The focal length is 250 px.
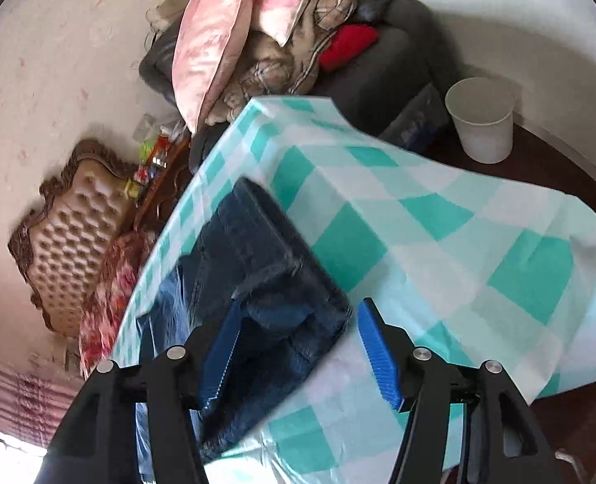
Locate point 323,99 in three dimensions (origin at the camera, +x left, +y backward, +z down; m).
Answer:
(-0.054, -0.476, -0.300)

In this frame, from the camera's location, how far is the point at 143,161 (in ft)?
4.093

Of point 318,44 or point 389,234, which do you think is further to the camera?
point 318,44

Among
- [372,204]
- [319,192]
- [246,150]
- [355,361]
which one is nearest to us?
[355,361]

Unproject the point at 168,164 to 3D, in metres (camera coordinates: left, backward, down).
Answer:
(0.605, -1.043, -0.362)

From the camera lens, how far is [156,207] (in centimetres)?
111.0

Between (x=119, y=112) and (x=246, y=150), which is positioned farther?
(x=119, y=112)

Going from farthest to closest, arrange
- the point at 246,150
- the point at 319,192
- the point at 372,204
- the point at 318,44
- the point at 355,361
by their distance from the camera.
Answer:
1. the point at 318,44
2. the point at 246,150
3. the point at 319,192
4. the point at 372,204
5. the point at 355,361

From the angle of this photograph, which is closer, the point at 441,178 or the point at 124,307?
the point at 441,178

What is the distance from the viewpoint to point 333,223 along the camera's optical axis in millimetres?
203

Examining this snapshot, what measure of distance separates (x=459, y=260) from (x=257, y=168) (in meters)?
0.263

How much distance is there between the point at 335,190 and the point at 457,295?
126mm

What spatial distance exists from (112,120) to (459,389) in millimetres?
1727

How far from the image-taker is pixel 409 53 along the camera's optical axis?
0.512 m

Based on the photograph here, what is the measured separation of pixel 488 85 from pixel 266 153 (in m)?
0.786

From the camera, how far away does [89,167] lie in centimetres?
110.9

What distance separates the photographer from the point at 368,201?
0.200m

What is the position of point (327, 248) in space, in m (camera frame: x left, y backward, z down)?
(-0.023, -0.202, 0.005)

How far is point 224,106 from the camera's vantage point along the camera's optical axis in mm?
604

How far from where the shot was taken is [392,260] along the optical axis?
15.8 cm

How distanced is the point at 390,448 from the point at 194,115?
743 mm

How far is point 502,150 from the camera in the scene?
0.573 m

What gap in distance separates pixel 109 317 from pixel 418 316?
1410 millimetres
